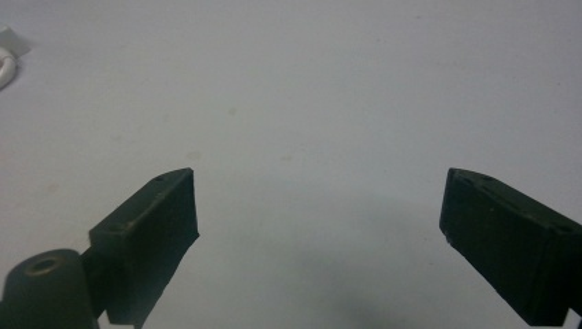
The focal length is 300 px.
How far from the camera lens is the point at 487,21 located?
10.47 inches

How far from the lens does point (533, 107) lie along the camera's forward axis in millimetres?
194

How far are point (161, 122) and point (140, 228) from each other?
171mm

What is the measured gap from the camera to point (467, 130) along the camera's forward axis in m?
0.19

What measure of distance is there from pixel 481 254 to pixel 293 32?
261 millimetres

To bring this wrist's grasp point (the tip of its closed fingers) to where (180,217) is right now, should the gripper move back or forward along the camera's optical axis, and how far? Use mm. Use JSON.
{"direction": "back", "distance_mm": 28}

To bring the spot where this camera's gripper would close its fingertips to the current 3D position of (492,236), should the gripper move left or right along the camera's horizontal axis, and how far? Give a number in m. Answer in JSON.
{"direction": "right", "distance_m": 0.043}

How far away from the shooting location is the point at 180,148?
0.657ft

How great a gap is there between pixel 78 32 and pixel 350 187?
0.36m

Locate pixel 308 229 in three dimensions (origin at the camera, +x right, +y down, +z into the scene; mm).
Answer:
(9, 34, 156)

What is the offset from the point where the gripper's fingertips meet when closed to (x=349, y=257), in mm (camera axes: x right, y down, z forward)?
(20, 39, 32)

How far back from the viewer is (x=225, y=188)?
17.6 centimetres

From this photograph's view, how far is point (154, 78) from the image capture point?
25.9 cm

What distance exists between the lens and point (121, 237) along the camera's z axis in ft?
0.20

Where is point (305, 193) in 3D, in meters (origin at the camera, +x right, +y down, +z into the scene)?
(0.008, 0.017, 0.169)

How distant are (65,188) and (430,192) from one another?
0.22 meters

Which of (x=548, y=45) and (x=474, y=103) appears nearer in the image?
(x=474, y=103)

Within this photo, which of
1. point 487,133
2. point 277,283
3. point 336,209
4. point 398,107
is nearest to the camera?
point 277,283

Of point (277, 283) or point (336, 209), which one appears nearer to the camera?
point (277, 283)

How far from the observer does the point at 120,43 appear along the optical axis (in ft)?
1.01

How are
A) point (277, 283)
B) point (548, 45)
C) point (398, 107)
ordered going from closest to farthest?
point (277, 283), point (398, 107), point (548, 45)

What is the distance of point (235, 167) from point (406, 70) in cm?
15.3

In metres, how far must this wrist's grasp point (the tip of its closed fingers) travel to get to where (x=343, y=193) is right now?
0.06

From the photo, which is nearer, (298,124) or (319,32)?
(298,124)

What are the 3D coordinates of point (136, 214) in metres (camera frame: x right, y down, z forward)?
(-0.035, 0.012, 0.068)

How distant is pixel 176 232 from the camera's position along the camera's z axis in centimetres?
8.2

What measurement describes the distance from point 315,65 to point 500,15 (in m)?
0.18
